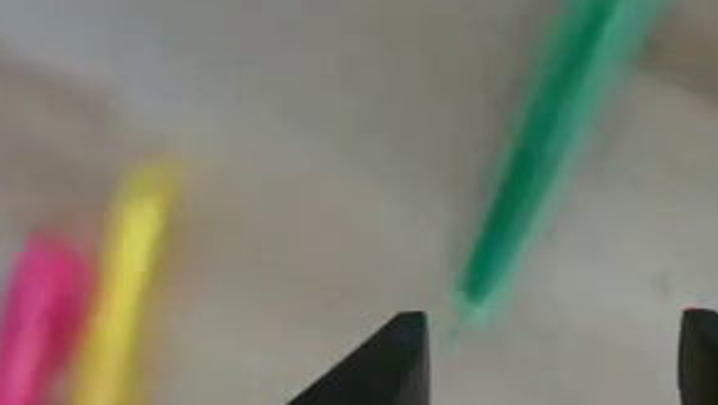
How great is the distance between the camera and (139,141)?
6.55 inches

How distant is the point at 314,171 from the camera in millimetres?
157

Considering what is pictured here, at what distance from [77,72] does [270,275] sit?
53mm

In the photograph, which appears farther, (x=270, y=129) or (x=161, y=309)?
(x=161, y=309)

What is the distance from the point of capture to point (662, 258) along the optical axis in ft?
0.469

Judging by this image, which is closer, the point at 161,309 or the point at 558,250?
the point at 558,250

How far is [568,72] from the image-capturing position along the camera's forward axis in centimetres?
13.3

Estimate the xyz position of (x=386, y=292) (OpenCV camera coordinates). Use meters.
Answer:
(0.006, 0.018, 0.165)

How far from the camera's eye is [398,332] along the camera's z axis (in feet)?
0.337

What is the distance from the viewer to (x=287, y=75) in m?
0.150

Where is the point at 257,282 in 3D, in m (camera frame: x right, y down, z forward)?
(-0.020, 0.017, 0.174)

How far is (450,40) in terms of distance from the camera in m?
0.137

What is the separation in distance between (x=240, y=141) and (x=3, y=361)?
0.087m

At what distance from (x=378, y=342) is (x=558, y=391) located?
79 mm

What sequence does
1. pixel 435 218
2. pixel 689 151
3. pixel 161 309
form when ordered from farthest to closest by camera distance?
pixel 161 309
pixel 435 218
pixel 689 151

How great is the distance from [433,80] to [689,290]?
0.203 feet

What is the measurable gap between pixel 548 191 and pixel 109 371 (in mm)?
107

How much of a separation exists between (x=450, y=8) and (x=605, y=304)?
0.208 feet

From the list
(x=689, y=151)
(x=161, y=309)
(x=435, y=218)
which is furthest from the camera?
(x=161, y=309)

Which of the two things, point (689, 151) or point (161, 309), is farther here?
point (161, 309)

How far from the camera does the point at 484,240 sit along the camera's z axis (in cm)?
15.3

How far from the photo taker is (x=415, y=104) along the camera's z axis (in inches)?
5.70

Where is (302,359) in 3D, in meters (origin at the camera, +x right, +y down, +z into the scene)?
(-0.012, 0.034, 0.180)
